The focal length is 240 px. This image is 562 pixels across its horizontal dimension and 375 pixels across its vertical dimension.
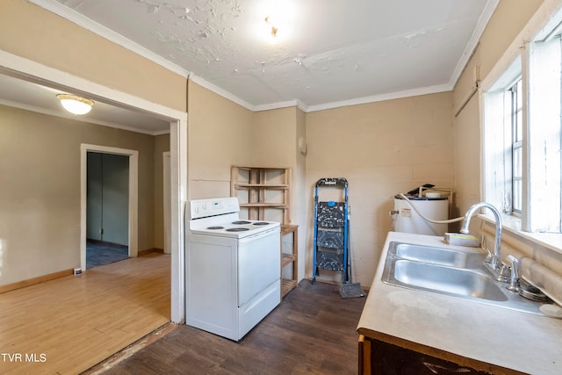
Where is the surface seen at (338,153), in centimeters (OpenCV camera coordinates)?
(77, -46, 317)

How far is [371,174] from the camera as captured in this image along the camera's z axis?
300 cm

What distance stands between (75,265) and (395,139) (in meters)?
4.85

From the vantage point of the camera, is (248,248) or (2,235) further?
(2,235)

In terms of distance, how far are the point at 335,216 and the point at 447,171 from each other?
1355 mm

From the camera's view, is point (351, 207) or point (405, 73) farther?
point (351, 207)

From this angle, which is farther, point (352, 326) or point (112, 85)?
point (352, 326)

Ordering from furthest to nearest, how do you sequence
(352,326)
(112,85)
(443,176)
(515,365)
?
1. (443,176)
2. (352,326)
3. (112,85)
4. (515,365)

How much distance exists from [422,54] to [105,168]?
584 cm

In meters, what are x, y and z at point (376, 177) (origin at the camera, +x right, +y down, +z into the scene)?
(1.20, -0.12, 2.97)

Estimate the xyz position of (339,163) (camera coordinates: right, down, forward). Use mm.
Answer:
(783, -318, 3166)

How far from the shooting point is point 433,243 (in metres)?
1.63

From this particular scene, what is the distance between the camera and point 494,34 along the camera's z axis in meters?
1.43

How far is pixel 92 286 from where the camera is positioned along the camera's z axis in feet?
10.0

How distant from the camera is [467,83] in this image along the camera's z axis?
2.04 metres

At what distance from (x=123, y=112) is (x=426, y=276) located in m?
4.02

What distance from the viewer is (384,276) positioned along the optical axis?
108cm

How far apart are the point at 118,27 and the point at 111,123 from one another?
2844mm

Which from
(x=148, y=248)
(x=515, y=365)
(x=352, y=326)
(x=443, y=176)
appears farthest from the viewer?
(x=148, y=248)

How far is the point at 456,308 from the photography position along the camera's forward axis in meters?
0.80

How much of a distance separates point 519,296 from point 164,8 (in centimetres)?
228

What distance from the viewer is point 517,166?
1.49 meters

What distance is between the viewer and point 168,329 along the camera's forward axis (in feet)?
6.98
